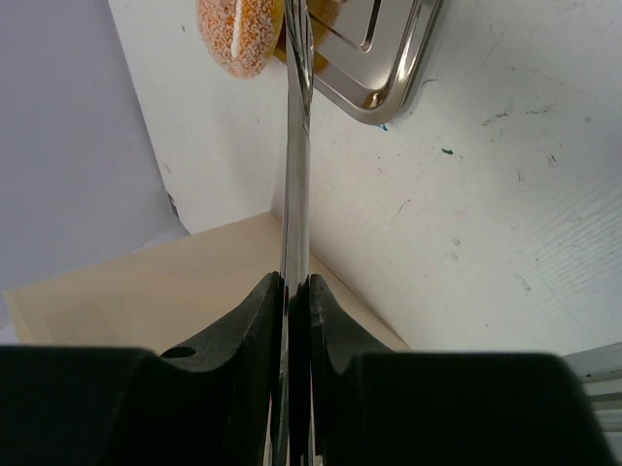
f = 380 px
How far does pixel 102,213 lie from the point of view of this shot? Round it. 0.90 m, roughly.
Quick one: pixel 331,308 or pixel 426,308, which is farther out from the camera? Pixel 426,308 sits farther back.
Seen from the camera, which is farther off, pixel 517,252 or pixel 438,35? It would be pixel 517,252.
depth from camera for pixel 164,267
Round it. Close to 0.40 m.
Depth reading at pixel 549,149? Round it. Around 0.19 m.
